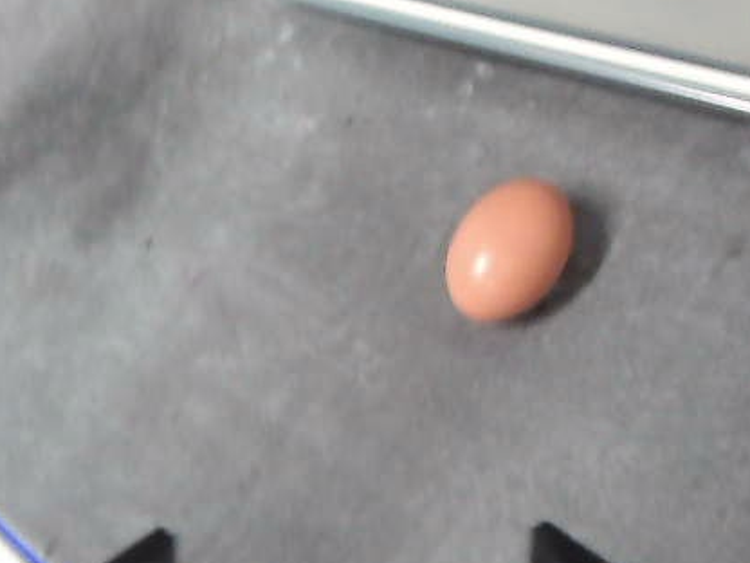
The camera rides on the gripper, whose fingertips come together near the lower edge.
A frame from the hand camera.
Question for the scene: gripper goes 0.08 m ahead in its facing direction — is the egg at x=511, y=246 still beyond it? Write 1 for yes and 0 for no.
1

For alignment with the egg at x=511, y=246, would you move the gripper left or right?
Right

